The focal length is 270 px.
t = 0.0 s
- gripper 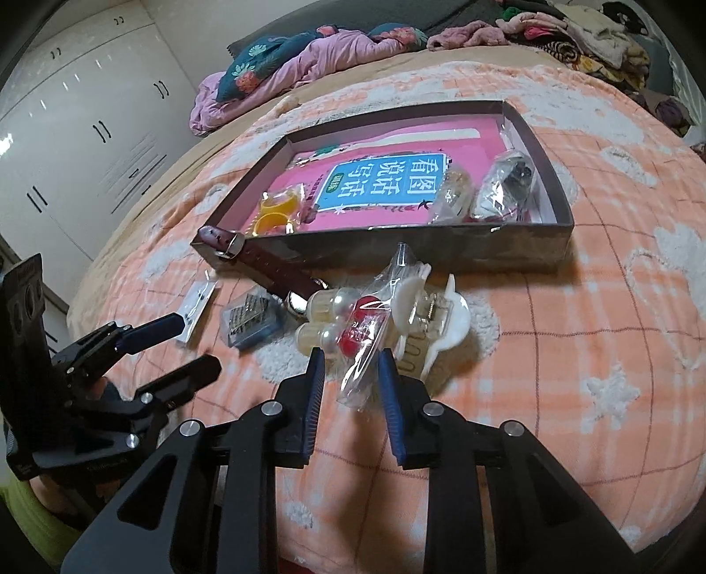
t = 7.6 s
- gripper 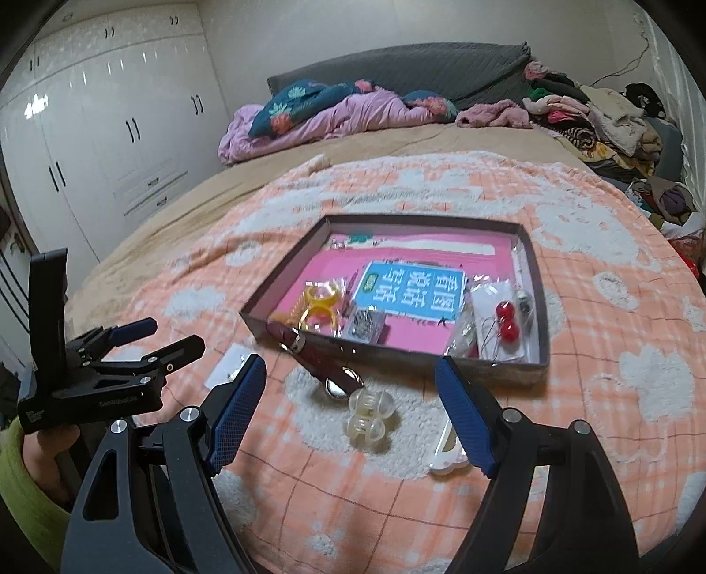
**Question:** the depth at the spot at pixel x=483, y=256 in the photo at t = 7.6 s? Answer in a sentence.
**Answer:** It's about 0.330 metres away.

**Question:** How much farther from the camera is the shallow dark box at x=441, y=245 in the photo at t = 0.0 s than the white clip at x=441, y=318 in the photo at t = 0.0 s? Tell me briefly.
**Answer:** 0.025 metres behind.

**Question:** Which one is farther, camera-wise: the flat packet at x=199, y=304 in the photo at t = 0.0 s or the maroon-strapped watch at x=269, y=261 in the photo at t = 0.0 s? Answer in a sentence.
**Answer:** That would be the flat packet.

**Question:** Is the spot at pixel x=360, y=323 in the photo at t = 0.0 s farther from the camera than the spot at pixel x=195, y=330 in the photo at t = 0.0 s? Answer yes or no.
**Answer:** No.

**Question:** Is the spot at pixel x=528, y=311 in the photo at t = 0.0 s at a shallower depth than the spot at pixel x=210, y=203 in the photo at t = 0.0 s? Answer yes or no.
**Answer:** Yes.

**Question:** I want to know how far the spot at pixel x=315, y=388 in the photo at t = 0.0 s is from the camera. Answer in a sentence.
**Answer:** I'd estimate 0.092 metres.

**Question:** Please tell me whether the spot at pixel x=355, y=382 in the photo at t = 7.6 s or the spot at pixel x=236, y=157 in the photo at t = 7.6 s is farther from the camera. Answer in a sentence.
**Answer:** I'd go with the spot at pixel x=236, y=157 in the photo at t = 7.6 s.

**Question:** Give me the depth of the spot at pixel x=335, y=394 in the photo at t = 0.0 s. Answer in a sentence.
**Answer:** It's roughly 0.148 metres from the lens.

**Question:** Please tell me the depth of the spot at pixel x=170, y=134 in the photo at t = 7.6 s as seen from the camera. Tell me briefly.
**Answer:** Maybe 1.760 metres.

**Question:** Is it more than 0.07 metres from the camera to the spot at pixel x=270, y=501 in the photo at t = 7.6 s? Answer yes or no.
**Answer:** Yes.

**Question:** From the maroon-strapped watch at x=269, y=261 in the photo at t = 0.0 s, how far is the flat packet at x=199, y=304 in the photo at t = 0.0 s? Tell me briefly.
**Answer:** ~0.115 metres

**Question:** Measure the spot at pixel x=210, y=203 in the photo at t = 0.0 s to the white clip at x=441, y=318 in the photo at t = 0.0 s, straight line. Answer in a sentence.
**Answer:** They're about 0.418 metres apart.

